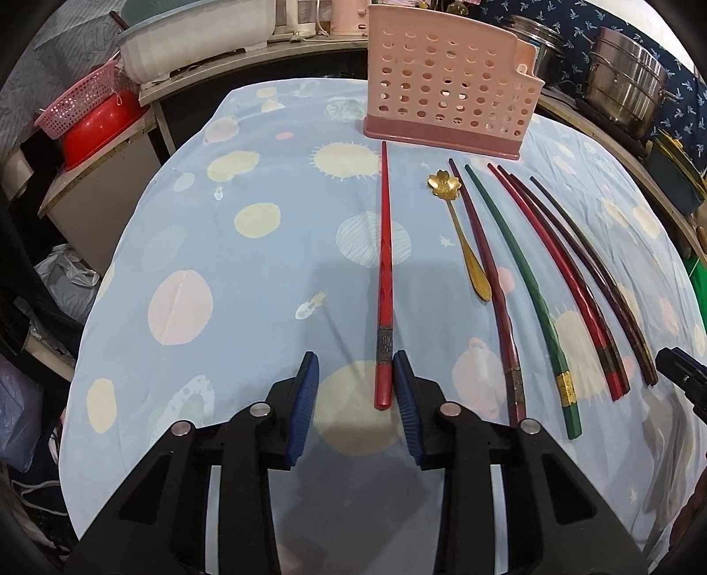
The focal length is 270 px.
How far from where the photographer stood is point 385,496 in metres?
0.09

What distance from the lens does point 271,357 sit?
0.13m

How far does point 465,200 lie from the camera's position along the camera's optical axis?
0.20 m

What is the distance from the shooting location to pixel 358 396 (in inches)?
4.63

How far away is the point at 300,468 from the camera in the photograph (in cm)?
9.7

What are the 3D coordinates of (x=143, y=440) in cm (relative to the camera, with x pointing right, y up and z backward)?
(-10.8, -7.9, -9.1)

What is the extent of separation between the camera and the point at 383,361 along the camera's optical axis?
12.6 cm

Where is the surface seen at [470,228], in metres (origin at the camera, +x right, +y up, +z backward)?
(0.084, 0.042, -0.182)

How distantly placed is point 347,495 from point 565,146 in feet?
1.70

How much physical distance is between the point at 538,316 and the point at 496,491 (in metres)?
0.11

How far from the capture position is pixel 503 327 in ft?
0.45

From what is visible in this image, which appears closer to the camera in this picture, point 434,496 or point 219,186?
point 434,496

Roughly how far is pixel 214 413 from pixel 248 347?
3.9 centimetres

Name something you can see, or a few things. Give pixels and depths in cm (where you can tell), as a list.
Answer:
- gold flower spoon (460, 225): 18.4 cm
- pink perforated utensil holder (446, 89): 19.8 cm
- red bowl (89, 115)
- red chopstick (384, 282): 15.1 cm
- white basin (189, 34)
- blue tablecloth (248, 274): 15.2 cm

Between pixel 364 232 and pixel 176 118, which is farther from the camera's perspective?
pixel 176 118

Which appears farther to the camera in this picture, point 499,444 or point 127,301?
point 127,301

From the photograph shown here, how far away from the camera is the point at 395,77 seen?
0.647ft

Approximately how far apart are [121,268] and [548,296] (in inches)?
12.26
